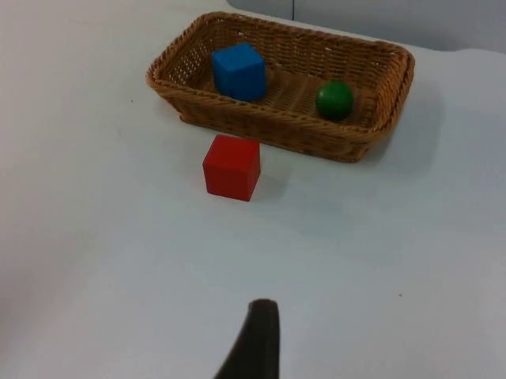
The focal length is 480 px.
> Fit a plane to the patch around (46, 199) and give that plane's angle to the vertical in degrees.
90°.
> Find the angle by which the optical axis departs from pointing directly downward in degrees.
43°.
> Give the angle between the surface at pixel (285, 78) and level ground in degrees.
1°.
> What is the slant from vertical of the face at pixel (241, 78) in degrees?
2°.
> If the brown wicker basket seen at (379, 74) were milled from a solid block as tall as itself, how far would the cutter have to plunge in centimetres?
5.2 cm.
